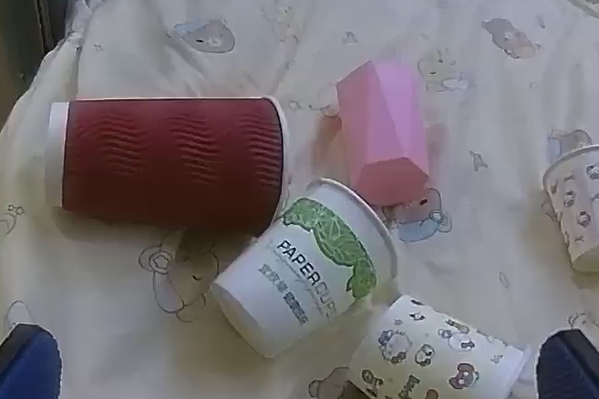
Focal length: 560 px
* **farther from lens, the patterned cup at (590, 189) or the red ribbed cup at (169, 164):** The patterned cup
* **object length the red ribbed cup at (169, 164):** 12.7cm
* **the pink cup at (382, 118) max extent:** 10.5cm
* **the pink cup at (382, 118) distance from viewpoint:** 37.9cm
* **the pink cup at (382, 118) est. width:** 5.7cm
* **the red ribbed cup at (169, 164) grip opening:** 7.0cm
